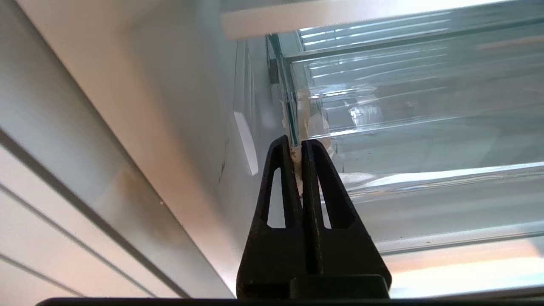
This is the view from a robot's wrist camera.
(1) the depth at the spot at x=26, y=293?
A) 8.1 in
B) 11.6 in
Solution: A
